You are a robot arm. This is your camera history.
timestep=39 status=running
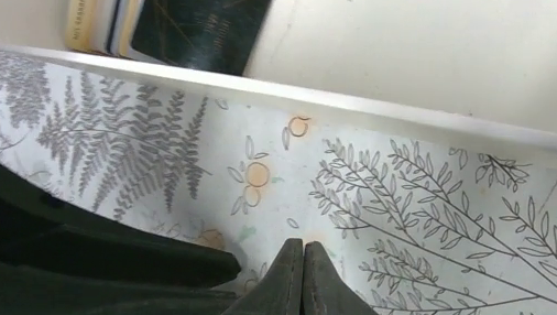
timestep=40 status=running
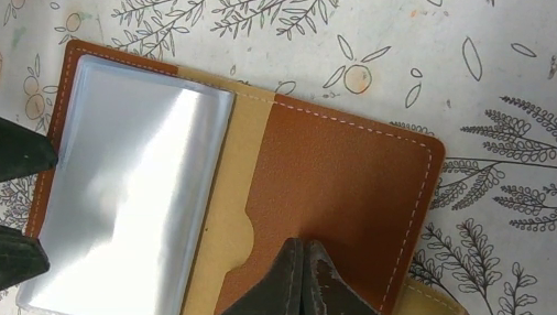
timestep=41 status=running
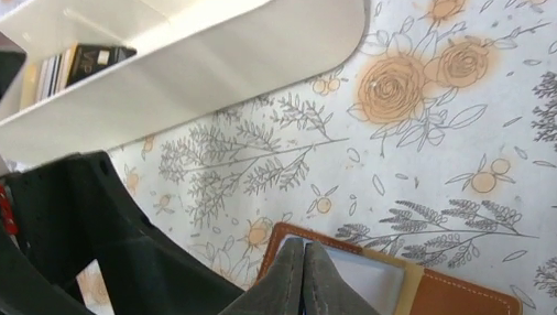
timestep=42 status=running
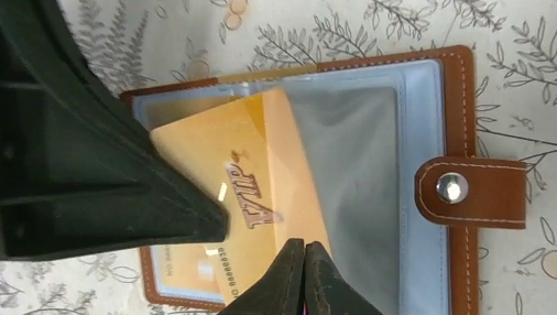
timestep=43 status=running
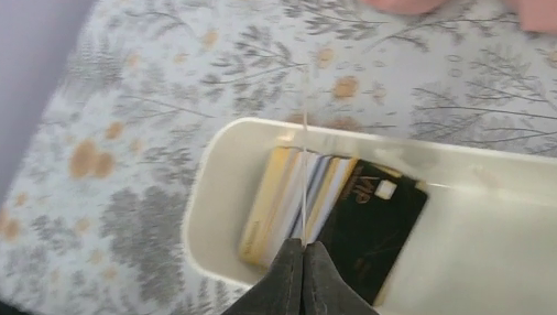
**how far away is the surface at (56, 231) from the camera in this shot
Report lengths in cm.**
52.8cm

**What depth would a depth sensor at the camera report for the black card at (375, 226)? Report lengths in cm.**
30.4cm

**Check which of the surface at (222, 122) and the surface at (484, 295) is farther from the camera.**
the surface at (222, 122)

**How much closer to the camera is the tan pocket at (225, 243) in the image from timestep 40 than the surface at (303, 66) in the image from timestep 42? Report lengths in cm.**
3.5cm

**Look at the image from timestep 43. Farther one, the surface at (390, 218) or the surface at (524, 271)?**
the surface at (390, 218)

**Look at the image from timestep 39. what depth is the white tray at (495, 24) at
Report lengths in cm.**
15.4cm

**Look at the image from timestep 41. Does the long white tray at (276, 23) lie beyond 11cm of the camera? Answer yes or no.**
yes

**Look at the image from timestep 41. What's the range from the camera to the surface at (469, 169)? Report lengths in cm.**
23.4cm

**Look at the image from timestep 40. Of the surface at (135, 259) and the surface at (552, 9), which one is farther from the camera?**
the surface at (135, 259)

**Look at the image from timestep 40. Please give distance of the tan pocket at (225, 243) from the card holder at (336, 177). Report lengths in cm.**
4.7cm

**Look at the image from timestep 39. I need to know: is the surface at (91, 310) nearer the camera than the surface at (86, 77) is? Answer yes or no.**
yes

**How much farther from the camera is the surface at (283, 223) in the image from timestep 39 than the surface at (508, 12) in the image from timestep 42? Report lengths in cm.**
3.9cm

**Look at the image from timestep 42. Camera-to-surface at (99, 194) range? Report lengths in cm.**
17.6cm

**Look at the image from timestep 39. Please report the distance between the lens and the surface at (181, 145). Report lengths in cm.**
24.2cm

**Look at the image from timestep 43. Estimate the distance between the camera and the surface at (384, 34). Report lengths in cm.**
36.2cm

